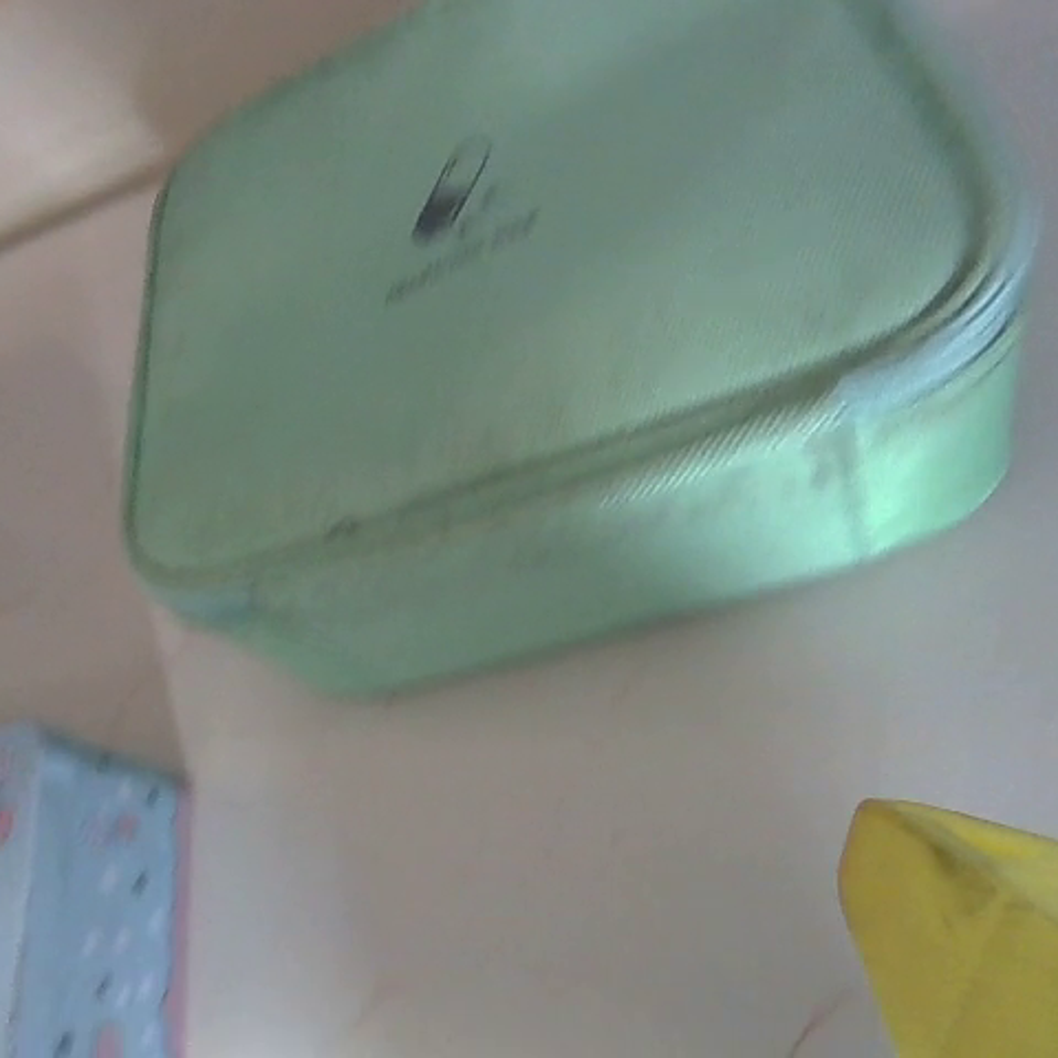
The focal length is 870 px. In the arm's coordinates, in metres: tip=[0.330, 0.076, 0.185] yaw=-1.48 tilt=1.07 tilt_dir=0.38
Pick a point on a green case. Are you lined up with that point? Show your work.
Green case: at (580, 331)
Spot straight below the gripper: (712, 953)
Error right in the image ~ 0.007 m (measured parallel to the ground, though from here the point appears left of the landing spot)
Error up in the image ~ 0.137 m
Image right, in the arm's axes = (cos(yaw), sin(yaw)) = (cos(-1.48), sin(-1.48)) = (0.091, -0.996)
Image up, in the arm's axes = (-sin(yaw), cos(yaw)) = (0.996, 0.091)
Move = error right * image right + error up * image up = 0.007 * (0.091, -0.996) + 0.137 * (0.996, 0.091) = (0.137, 0.005) m
New position = tip + move = (0.330, 0.076) + (0.137, 0.005) = (0.467, 0.081) m
Distance to move = sqrt(0.137**2 + 0.005**2) = 0.137 m
Lined up (within 0.02 m)? 0.137 >= 0.02, so no
